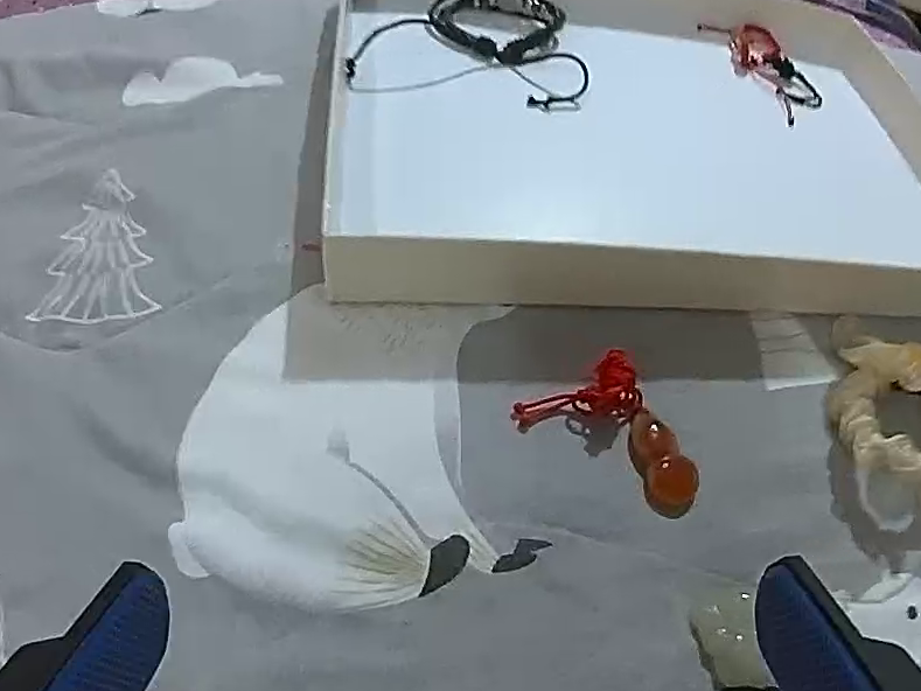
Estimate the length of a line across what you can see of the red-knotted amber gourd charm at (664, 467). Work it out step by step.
Physical span ≈ 3.7 cm
Edge pixels: (643, 409), (682, 515)
Span in pixels = sqrt((682 - 643)^2 + (515 - 409)^2) = 113 px
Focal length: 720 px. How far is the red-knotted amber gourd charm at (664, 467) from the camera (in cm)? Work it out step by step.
Depth = focal length * physical span / span in pixels = 720 * 3.7 / 113 = 23.6 cm
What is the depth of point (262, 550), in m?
0.196
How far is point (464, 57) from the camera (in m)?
0.344
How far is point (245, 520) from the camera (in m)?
0.201
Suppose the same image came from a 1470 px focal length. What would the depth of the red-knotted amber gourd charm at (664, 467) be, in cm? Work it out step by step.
Depth = focal length * physical span / span in pixels = 1470 * 3.7 / 113 = 48.1 cm
